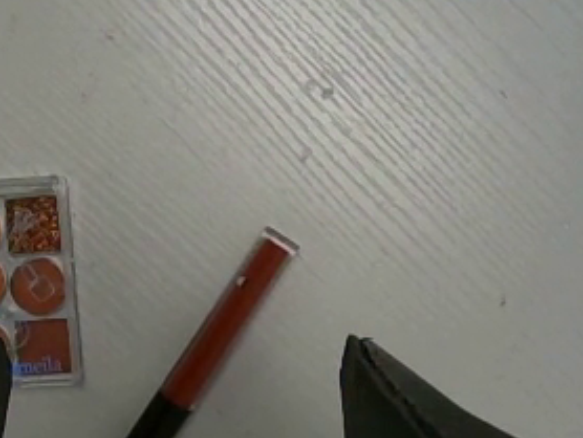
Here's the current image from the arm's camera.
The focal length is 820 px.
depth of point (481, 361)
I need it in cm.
Around 28.2 cm.
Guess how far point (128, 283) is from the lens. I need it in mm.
Around 277 mm.
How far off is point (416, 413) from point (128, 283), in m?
Around 0.183 m.
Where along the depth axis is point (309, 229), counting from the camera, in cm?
Around 27.9 cm.
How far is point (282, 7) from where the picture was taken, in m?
Around 0.278 m.
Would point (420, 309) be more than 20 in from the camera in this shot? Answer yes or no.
No.
